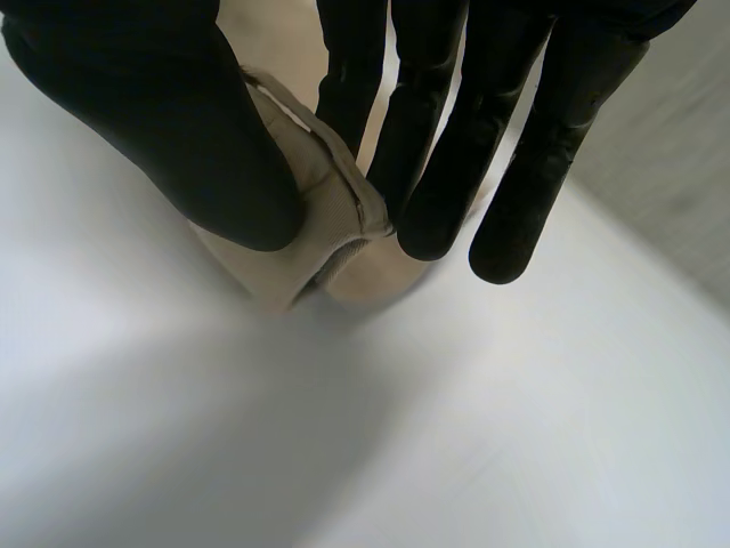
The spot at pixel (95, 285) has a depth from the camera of 0.273 m.
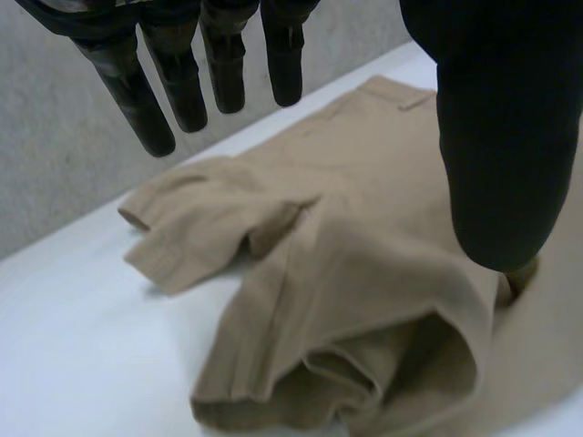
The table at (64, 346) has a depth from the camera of 0.420 m.
